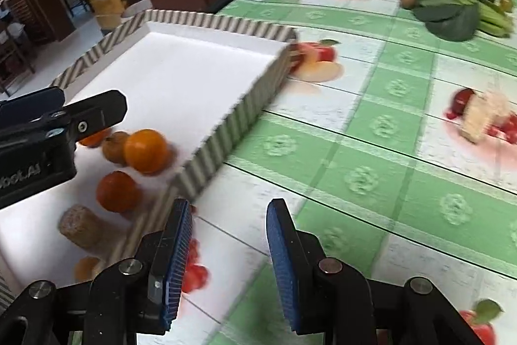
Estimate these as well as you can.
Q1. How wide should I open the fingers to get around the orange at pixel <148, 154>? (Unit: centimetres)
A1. 3.5 centimetres

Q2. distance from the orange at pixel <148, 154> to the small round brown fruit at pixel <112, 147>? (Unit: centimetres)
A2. 3.7 centimetres

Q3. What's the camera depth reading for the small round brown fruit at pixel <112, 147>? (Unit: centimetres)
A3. 23.5 centimetres

